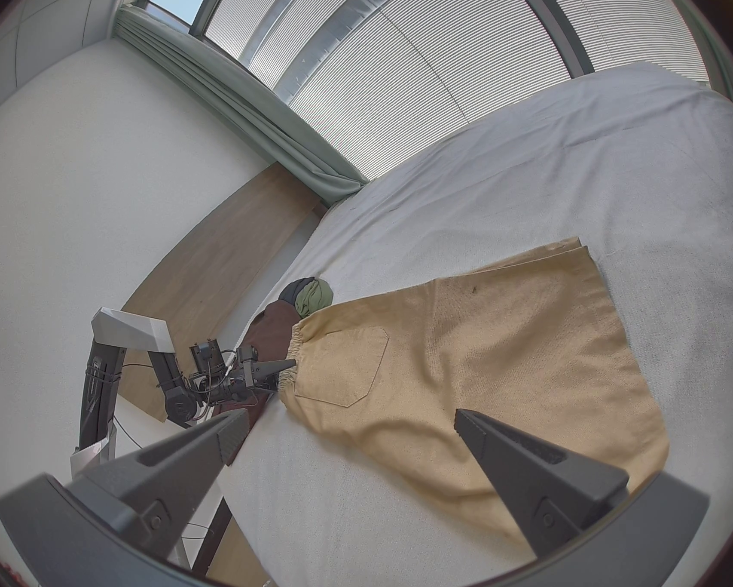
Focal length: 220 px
Prompt: Depth reading at the spot at 503,149? [centimeters] A rough figure will do. Digits only.
Response: 46

Prompt: Pick the nearer of the spot at 536,204 and the spot at 372,292.
Response: spot at 536,204

Prompt: The spot at 334,391 is how far from the camera? [centimeters] A rough figure will do. Digits only.
Response: 27

Prompt: Give the depth of the spot at 322,241 relative to the camera. [centimeters] A rough figure will do. Digits only.
Response: 95

Prompt: Need depth of the spot at 425,373 from the camera. [centimeters] A rough figure will do. Digits only.
Response: 22

Prompt: How far is the spot at 158,284 from where the picture was taken? [centimeters] A rough figure will do. Digits only.
Response: 70

Prompt: What distance is there between the spot at 322,241 and the spot at 425,373? [centimeters] A rough figure will do. Digits only.
Response: 83

